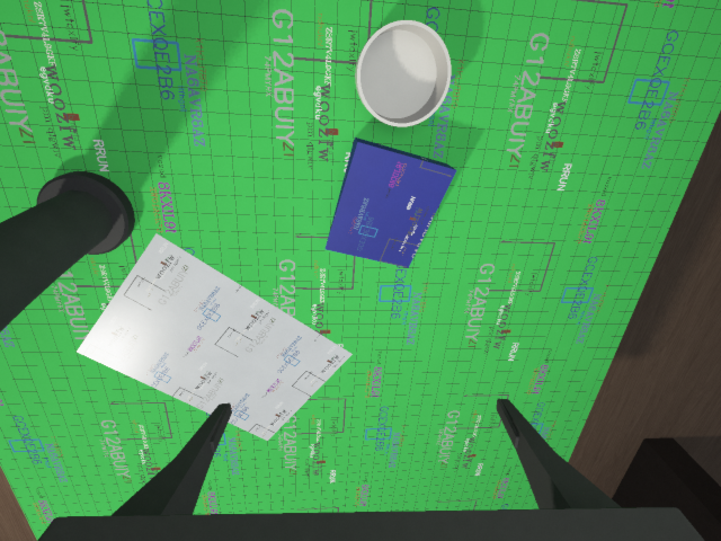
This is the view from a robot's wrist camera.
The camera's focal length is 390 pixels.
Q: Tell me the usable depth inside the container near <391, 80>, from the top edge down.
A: 35 mm.
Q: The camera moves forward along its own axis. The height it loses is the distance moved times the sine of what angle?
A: 63°.
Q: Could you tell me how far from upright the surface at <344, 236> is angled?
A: 75°.
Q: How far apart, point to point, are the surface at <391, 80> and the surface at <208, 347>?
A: 403 mm.
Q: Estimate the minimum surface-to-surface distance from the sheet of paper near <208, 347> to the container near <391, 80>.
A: 259 mm.
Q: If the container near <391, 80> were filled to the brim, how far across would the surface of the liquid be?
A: 84 mm.
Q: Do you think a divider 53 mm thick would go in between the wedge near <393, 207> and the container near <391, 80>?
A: No.
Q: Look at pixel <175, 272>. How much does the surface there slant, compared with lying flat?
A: 0°.
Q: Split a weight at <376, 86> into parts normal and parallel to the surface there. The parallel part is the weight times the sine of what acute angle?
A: 0°.
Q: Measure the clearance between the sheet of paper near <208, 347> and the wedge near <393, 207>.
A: 104 mm.
